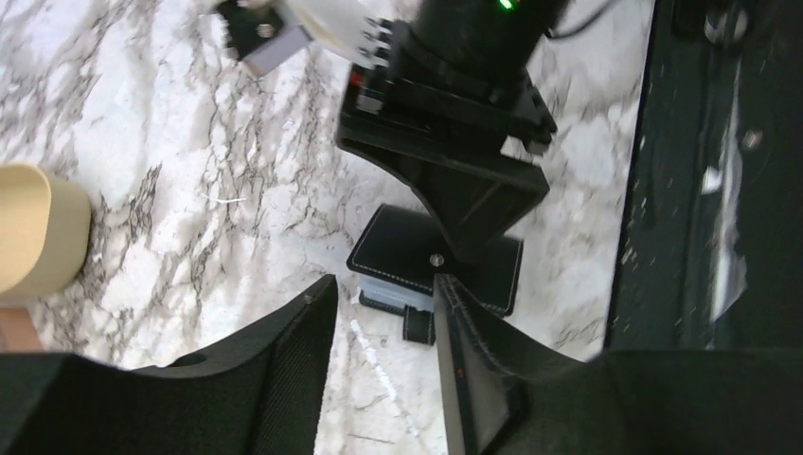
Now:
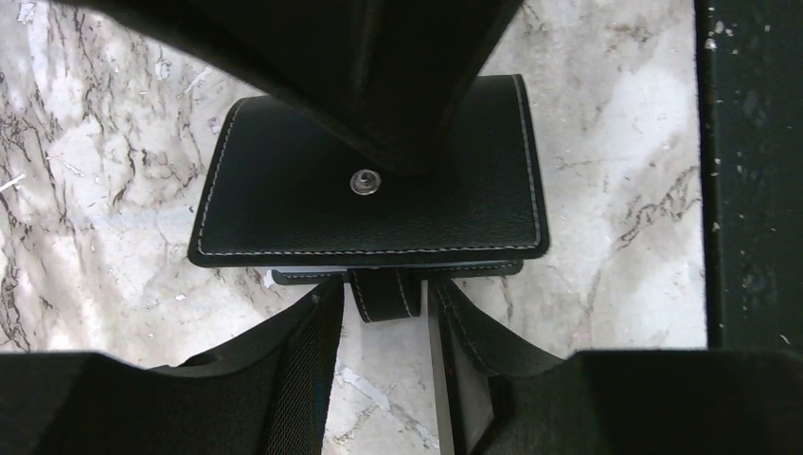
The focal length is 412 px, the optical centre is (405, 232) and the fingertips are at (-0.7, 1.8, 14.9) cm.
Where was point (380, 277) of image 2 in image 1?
[418, 314]
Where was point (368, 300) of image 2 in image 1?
[409, 325]
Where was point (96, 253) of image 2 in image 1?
[263, 252]
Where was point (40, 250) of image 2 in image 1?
[234, 239]
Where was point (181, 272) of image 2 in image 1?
[306, 278]
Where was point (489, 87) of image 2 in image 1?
[504, 241]
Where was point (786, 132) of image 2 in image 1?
[652, 320]
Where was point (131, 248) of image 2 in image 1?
[284, 256]
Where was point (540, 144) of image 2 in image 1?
[524, 278]
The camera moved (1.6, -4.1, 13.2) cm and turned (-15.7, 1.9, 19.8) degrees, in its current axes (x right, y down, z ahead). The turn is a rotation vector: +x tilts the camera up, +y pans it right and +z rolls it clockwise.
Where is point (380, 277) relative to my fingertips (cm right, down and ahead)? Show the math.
Match in image 1: (418, 314)
Lens distortion: small
Without the rotation = (418, 314) rotated by (15.7, -1.9, -19.8) degrees = (412, 195)
Parallax in y = 195 − 277 = -82 px
Pixels from centre = 195 − 232 = -37 px
Depth = (focal length × move down − pixels from centre × move ahead) / parallax = (412 × (-4.1) − (-37) × 13.2) / (-82) = (-1689.2 − (-488.4)) / (-82) = -1200.8 / (-82) = 14.6 cm
Right of the camera = (x − centre x) × depth / focal length = (380 − 405) × 14.6 / 412 = -0.9 cm
Down from the camera = (y − centre y) × depth / focal length = (277 − 232) × 14.6 / 412 = 1.6 cm
From the fingertips = (right, down, depth) − fingertips = (-0.9, 1.6, 14.6) − (-0.7, 1.8, 14.9) = (-0.2, -0.2, -0.3) cm
Is that point where the fingertips would close? yes
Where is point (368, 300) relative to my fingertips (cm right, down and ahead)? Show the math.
Match in image 1: (409, 325)
Lens distortion: small
Without the rotation = (409, 325) rotated by (15.7, -1.9, -19.8) degrees = (407, 208)
Parallax in y = 208 − 300 = -92 px
Pixels from centre = 208 − 232 = -24 px
Depth = (focal length × move down − pixels from centre × move ahead) / parallax = (412 × (-4.1) − (-24) × 13.2) / (-92) = (-1689.2 − (-316.8)) / (-92) = -1372.4 / (-92) = 14.9 cm
Right of the camera = (x − centre x) × depth / focal length = (368 − 405) × 14.9 / 412 = -1.3 cm
Down from the camera = (y − centre y) × depth / focal length = (300 − 232) × 14.9 / 412 = 2.5 cm
From the fingertips = (right, down, depth) − fingertips = (-1.3, 2.5, 14.9) − (-0.7, 1.8, 14.9) = (-0.6, 0.7, 0.0) cm
Is that point where the fingertips would close? yes
